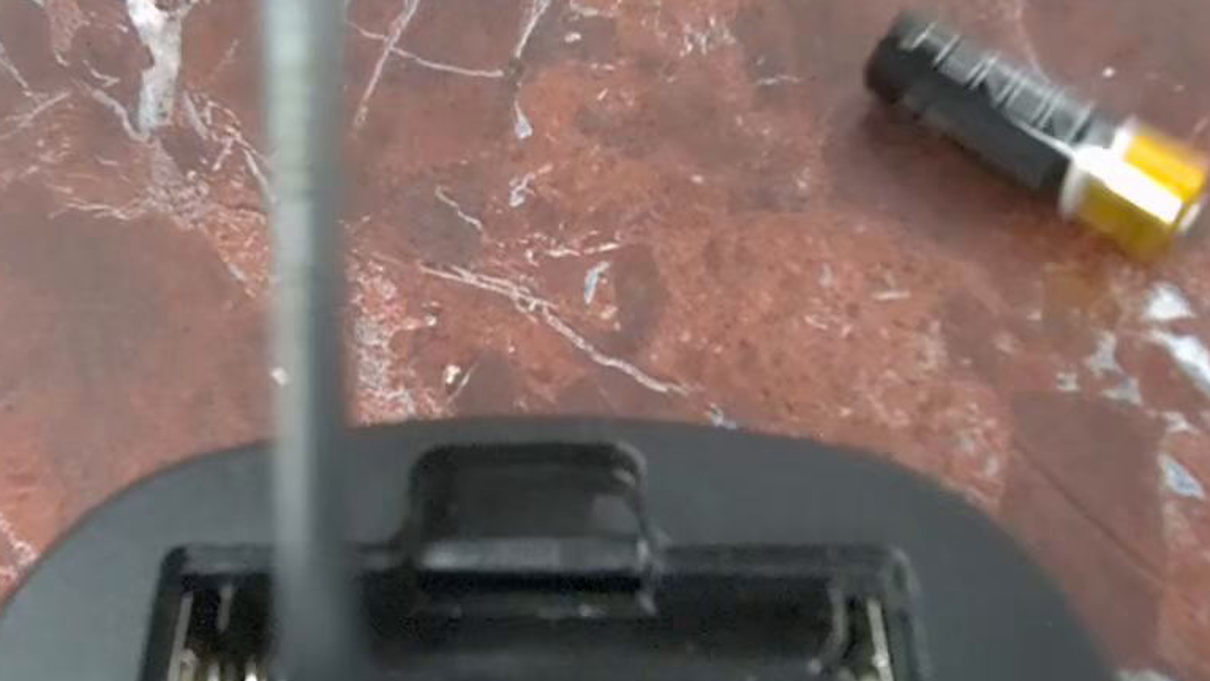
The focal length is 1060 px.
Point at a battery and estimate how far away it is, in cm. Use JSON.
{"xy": [1090, 160], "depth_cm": 15.2}
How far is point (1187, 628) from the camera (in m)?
0.13
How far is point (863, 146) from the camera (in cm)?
17.1
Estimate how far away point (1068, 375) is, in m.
0.15
